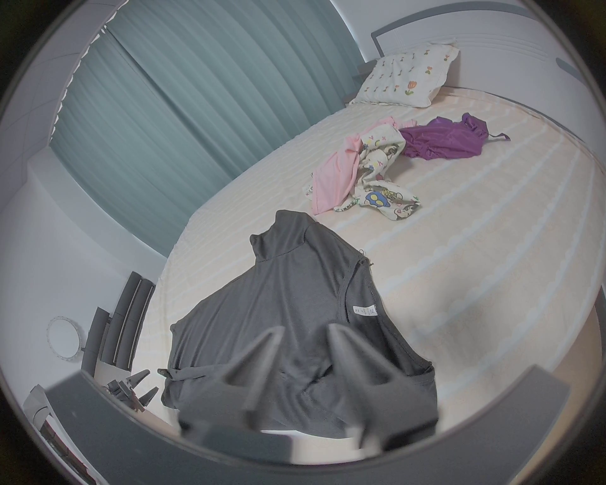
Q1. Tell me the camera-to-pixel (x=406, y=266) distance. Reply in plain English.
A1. Measured from the camera, pixel (x=406, y=266) is 0.214 m away.

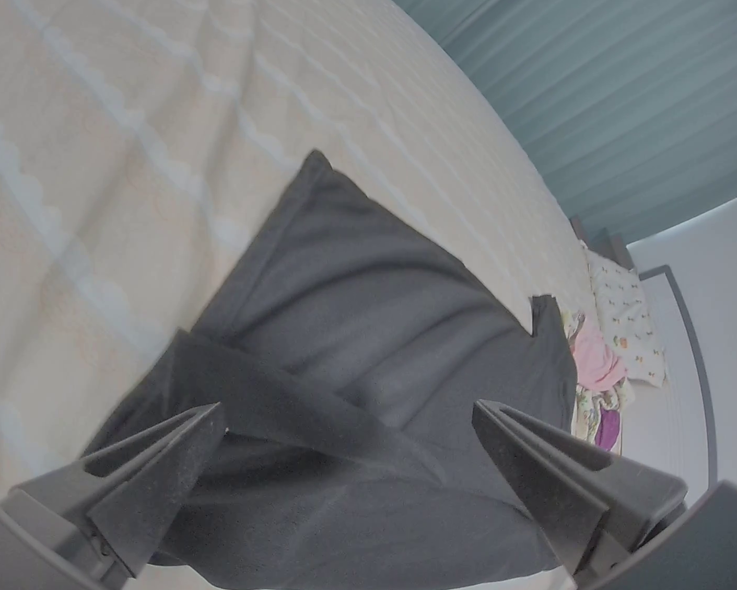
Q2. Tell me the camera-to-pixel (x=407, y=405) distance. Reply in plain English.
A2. Measured from the camera, pixel (x=407, y=405) is 0.187 m away.

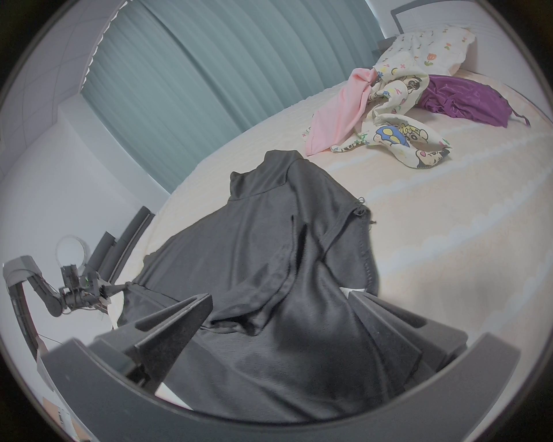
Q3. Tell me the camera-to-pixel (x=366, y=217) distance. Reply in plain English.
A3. Measured from the camera, pixel (x=366, y=217) is 0.129 m away.

